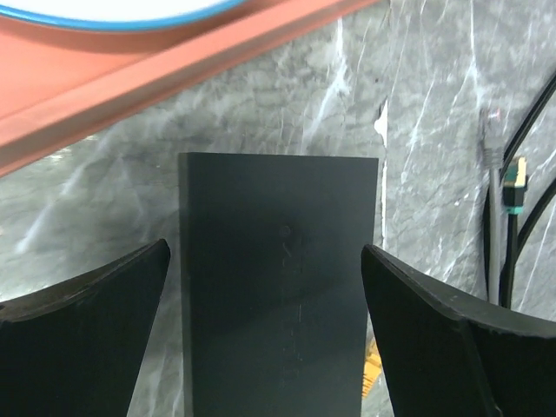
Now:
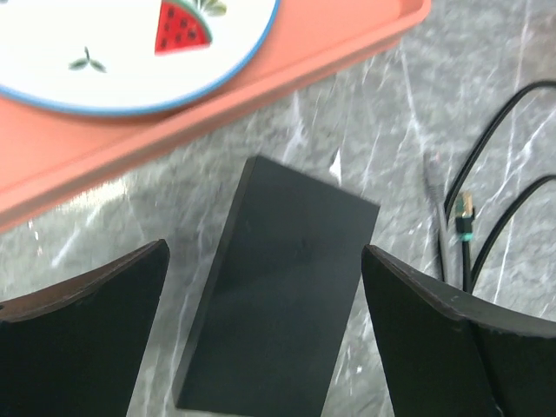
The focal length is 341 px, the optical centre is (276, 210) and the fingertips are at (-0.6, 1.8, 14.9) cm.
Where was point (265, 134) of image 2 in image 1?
[300, 75]
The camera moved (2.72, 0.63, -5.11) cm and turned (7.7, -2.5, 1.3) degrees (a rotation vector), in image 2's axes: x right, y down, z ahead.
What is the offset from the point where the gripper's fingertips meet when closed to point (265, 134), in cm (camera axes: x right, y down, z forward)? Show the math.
Match in image 1: (300, 75)
Lens distortion: small
Without the rotation = (300, 75) rotated by (-7.7, 2.5, -1.3) degrees = (311, 125)
Shift in x = 311 - 265 = 46 px
Pixels from centre = 311 - 276 = 35 px
Depth = (focal length * move right - pixels from centre * move ahead) / shift = (341 * 2.72 - 35 * (-5.11)) / 46 = (927.52 - (-178.85)) / 46 = 1106.37 / 46 = 24.1 cm
Right of the camera = (x - centre x) * depth / focal length = (265 - 276) * 24.1 / 341 = -0.8 cm
Down from the camera = (y - centre y) * depth / focal length = (134 - 210) * 24.1 / 341 = -5.4 cm
Offset = (right, down, depth) - fingertips = (-0.8, -5.4, 24.1) - (-0.6, 1.8, 14.9) = (-0.2, -7.2, 9.2) cm
Between the fingers? no
